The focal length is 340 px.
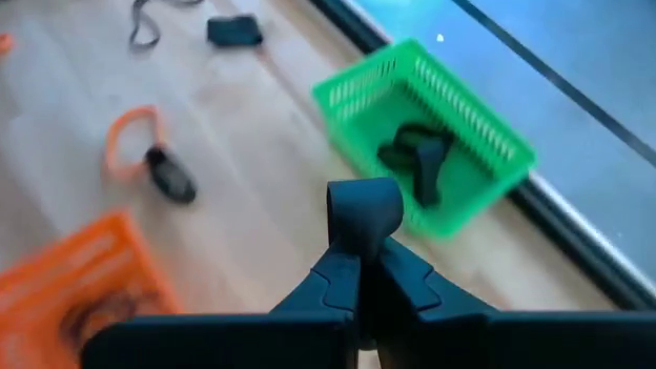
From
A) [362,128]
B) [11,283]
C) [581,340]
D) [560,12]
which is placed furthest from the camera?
[560,12]

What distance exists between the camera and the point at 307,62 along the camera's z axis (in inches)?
14.01

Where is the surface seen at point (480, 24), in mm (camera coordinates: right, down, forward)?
(757, -792, 1664)

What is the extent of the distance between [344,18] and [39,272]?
33.9cm

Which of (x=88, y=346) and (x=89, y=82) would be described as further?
(x=89, y=82)

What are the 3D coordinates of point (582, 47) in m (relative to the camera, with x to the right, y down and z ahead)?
(1.252, -0.672, 1.638)

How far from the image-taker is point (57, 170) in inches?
11.32

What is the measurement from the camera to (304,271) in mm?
266

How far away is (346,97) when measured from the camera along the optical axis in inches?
11.78

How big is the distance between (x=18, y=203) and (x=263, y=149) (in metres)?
0.198

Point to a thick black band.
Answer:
(364, 207)

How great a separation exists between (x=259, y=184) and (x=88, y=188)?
0.139 meters

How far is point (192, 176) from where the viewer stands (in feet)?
0.963

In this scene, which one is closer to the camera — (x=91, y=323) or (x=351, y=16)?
(x=91, y=323)

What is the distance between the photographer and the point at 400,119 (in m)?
0.325

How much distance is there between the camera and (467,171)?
1.004 feet

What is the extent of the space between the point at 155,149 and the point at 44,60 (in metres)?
0.175

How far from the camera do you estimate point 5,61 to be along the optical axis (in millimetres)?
331
